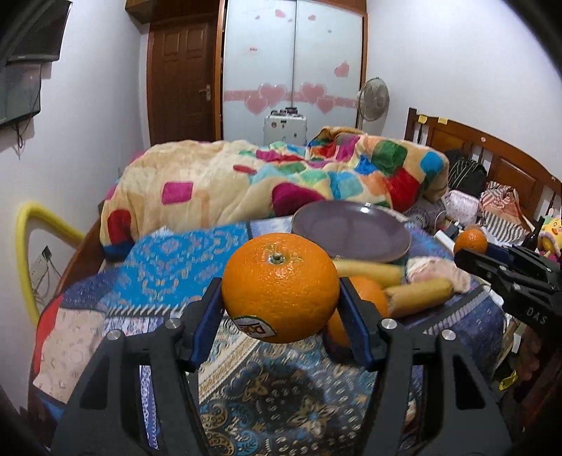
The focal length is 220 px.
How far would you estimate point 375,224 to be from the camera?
1.200 ft

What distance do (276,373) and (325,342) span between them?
0.184ft

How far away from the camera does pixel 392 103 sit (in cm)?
158.5

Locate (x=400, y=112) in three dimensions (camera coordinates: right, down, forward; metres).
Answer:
(1.064, -1.017, 1.519)

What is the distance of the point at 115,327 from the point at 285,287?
0.229 m

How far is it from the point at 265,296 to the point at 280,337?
2.2 centimetres

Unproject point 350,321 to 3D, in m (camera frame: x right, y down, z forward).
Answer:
(0.030, 0.041, 0.084)

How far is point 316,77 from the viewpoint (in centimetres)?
178.1

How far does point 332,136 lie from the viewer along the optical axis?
3.684 ft

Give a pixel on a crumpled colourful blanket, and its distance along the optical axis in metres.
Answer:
(281,175), 0.578 metres

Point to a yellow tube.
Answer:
(28, 210)

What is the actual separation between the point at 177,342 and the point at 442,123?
5.775 feet

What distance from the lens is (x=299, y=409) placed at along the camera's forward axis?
0.406ft

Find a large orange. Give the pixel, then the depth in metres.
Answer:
(280, 288), 0.088 metres

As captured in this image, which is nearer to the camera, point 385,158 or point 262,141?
point 385,158

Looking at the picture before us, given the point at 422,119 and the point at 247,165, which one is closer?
the point at 247,165

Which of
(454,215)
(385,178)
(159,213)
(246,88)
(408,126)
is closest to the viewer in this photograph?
(159,213)

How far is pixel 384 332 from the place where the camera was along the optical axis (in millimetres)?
67

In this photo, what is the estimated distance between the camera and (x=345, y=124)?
2.097 meters

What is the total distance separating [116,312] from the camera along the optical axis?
19.1 centimetres
